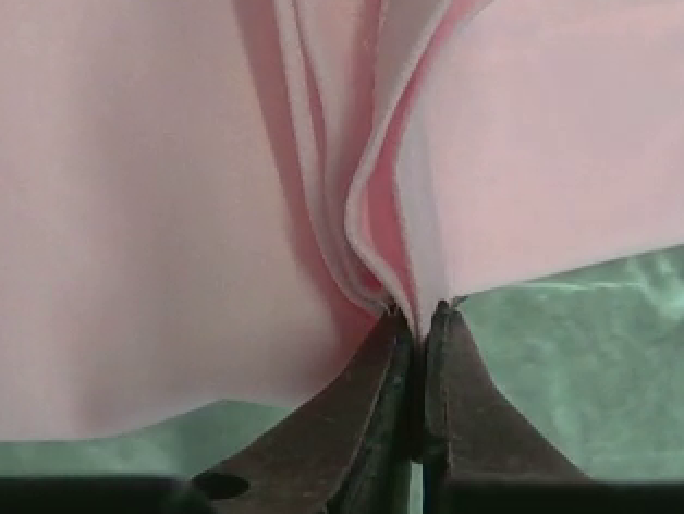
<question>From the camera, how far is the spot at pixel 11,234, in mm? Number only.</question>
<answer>178</answer>
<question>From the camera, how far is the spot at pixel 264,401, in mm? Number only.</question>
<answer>206</answer>
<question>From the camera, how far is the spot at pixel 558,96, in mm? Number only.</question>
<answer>247</answer>
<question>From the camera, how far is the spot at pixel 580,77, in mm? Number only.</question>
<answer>249</answer>
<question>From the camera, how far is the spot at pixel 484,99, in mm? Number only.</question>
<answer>238</answer>
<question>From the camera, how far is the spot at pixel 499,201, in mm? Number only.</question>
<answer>250</answer>
